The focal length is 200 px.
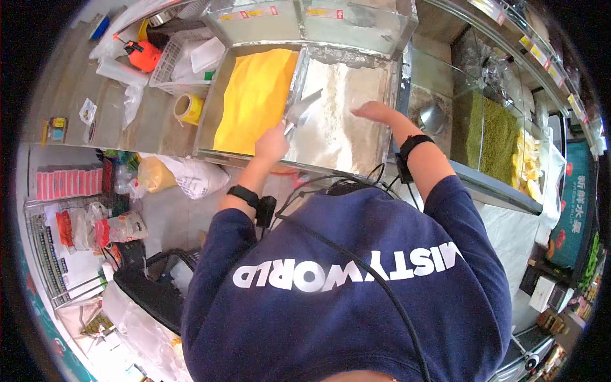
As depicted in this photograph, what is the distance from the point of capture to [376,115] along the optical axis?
409 mm

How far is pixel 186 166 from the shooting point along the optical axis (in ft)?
3.647

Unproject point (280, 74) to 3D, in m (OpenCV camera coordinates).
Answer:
(-0.114, -0.429, 0.564)

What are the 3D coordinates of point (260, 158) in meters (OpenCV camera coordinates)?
(-0.109, -0.085, 0.387)

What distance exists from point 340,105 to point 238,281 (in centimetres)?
61.3

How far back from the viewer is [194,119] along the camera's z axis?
0.570 metres

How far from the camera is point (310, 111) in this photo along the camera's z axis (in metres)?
0.654

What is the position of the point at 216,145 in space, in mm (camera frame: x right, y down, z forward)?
(-356, -199, 636)

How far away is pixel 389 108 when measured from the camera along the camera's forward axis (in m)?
0.392

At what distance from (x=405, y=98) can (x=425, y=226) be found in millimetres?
408

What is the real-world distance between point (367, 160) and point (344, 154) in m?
0.074

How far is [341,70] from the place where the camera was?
57.9 cm

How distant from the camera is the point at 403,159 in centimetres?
34.1

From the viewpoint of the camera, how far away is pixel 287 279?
0.590ft

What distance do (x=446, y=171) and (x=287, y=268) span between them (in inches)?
10.96

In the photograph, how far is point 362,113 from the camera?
0.441m

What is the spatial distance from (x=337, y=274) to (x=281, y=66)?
0.658 metres
